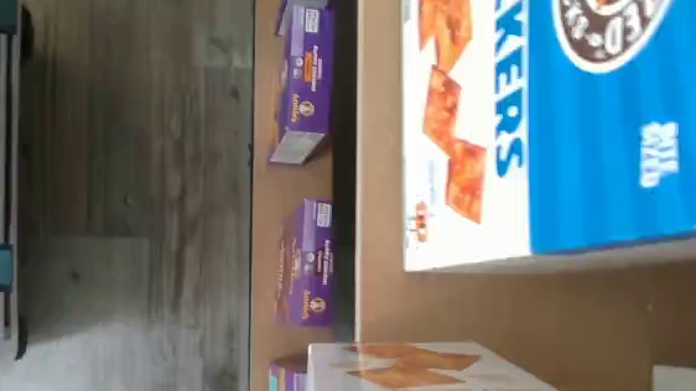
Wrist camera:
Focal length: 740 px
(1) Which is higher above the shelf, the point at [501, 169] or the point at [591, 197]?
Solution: the point at [591, 197]
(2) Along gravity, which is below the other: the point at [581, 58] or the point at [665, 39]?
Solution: the point at [581, 58]
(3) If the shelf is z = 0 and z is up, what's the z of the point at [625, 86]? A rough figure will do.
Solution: approximately 18 centimetres
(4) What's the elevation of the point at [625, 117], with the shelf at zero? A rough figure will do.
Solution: approximately 18 centimetres
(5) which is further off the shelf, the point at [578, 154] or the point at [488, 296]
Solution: the point at [578, 154]
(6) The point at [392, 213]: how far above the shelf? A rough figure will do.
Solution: approximately 0 centimetres
